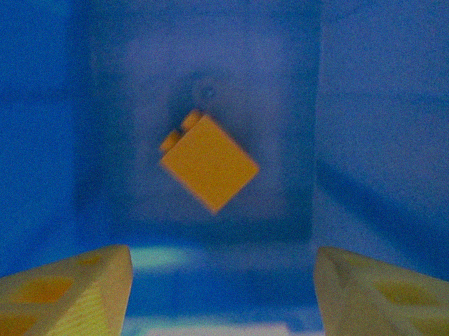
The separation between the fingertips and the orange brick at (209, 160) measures 66 millimetres.
